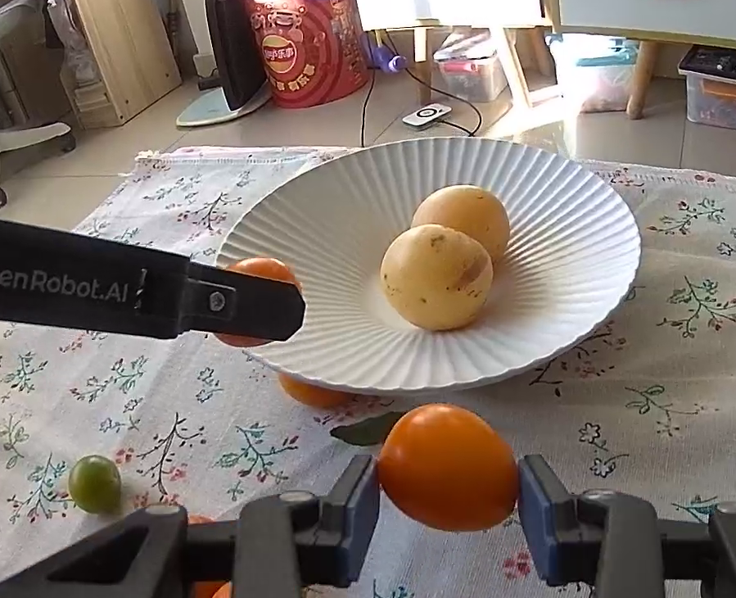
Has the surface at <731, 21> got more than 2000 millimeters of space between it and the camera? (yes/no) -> No.
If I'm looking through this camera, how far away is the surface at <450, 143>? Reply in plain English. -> Roughly 371 millimeters.
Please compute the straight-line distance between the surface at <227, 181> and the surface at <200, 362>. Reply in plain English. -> Somewhere around 200 millimeters.
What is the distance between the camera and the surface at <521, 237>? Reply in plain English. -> Roughly 321 millimeters from the viewpoint.
